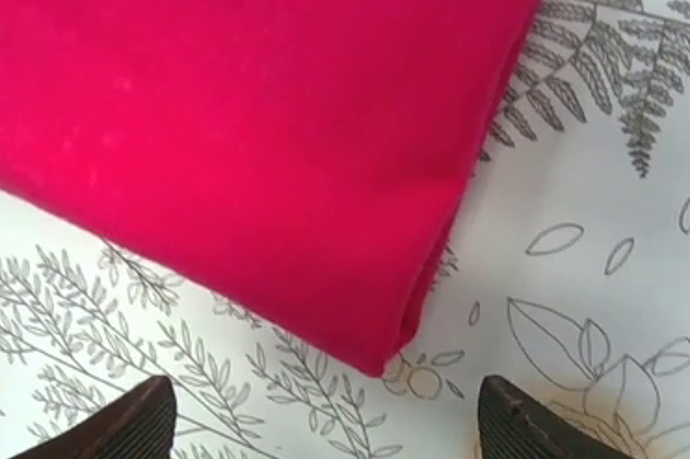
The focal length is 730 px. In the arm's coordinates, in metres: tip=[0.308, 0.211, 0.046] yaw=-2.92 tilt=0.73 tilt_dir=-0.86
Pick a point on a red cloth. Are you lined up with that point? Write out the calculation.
Red cloth: pixel (233, 56)
Where the gripper would land, going straight down: (367, 356)
Gap right in the image ≈ -0.032 m
Gap up in the image ≈ 0.068 m
Image right, in the arm's axes = (cos(yaw), sin(yaw)) = (cos(-2.92), sin(-2.92)) = (-0.976, -0.220)
Image up, in the arm's axes = (-sin(yaw), cos(yaw)) = (0.220, -0.976)
Move = gap right * image right + gap up * image up = -0.032 * (-0.976, -0.220) + 0.068 * (0.220, -0.976) = (0.046, -0.059) m
New position = tip + move = (0.308, 0.211) + (0.046, -0.059) = (0.354, 0.152) m
Distance to move = sqrt(0.046^2 + (-0.059)^2) = 0.075 m
Lined up (within 0.02 m)? 0.075 >= 0.02, so no
